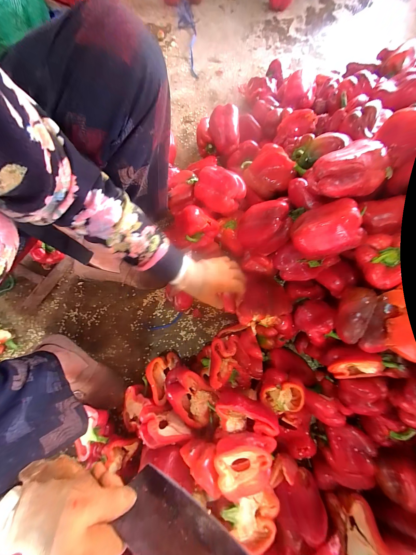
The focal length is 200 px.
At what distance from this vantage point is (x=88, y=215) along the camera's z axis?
10.61 inches

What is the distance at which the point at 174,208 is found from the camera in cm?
53.5

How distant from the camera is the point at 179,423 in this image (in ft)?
1.371

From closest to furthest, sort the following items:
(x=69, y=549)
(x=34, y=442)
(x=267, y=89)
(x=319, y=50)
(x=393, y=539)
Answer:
(x=69, y=549) → (x=34, y=442) → (x=393, y=539) → (x=267, y=89) → (x=319, y=50)

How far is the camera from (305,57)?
0.819 metres

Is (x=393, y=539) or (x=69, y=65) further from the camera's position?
(x=393, y=539)

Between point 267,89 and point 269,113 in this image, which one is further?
point 267,89

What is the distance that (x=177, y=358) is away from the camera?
52.0 cm

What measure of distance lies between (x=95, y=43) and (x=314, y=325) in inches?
20.73

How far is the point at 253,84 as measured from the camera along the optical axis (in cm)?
70.0

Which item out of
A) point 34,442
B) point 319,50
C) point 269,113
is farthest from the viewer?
point 319,50

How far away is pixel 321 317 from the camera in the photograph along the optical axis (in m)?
0.420

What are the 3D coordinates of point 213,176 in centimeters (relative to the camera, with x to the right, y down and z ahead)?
(1.4, -23.1, 45.8)

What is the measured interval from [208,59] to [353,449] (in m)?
1.292

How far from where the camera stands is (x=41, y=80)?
22.1cm

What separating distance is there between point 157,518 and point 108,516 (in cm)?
6.0

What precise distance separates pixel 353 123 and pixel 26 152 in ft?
1.872

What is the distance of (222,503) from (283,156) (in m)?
0.709

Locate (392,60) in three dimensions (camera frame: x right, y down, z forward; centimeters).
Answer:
(62.8, -73.9, 68.4)

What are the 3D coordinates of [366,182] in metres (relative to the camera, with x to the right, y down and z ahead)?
(0.267, -0.159, 0.337)

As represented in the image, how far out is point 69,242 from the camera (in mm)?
374

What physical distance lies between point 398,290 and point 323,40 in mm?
1190

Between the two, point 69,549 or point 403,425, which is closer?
point 69,549
